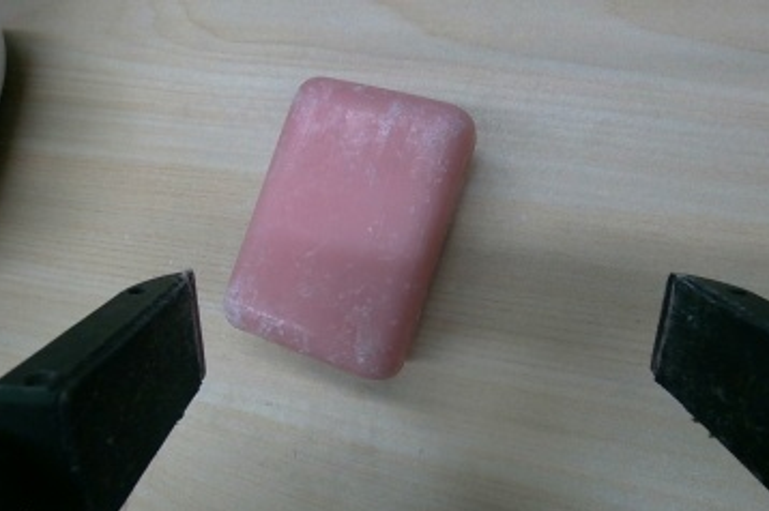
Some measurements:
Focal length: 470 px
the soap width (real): 52 mm
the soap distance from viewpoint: 122 mm
